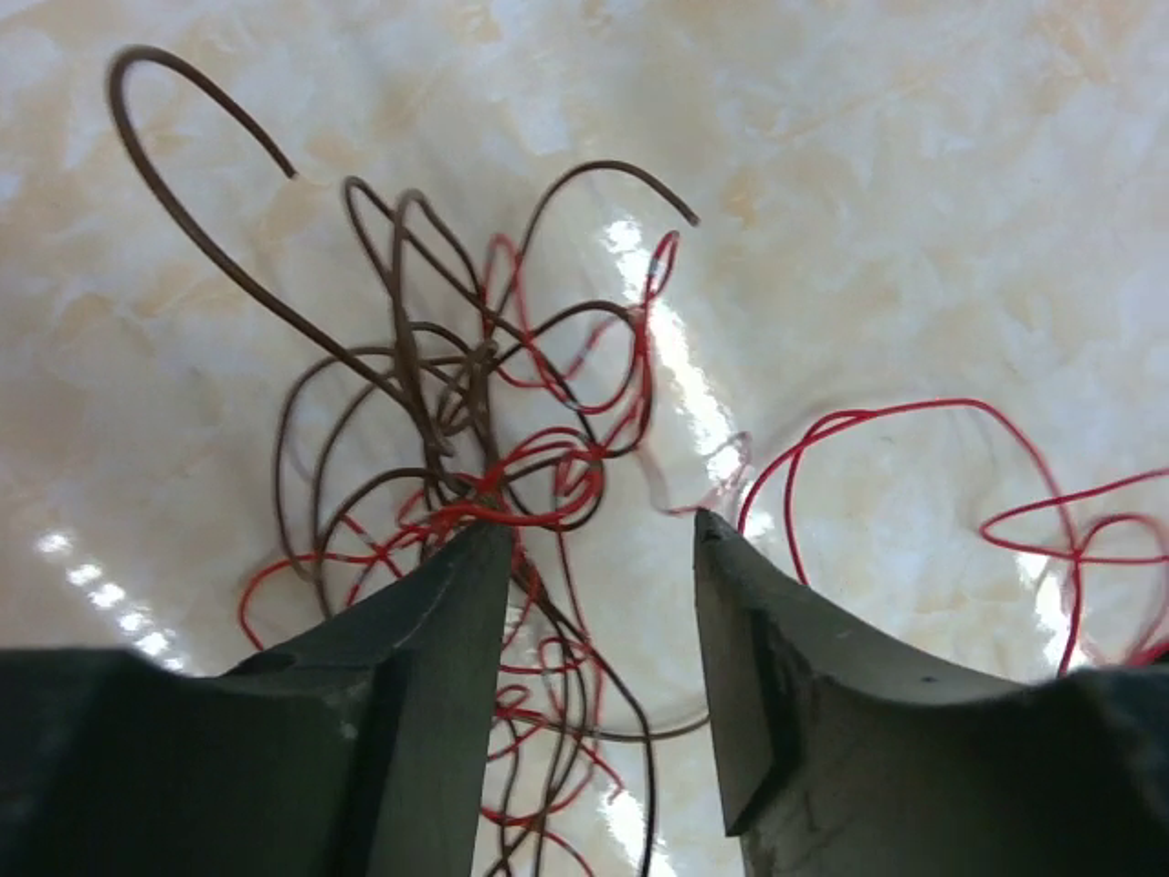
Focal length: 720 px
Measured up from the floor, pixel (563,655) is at zero centimetres.
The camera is eighteen centimetres above the floor.
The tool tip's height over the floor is four centimetres.
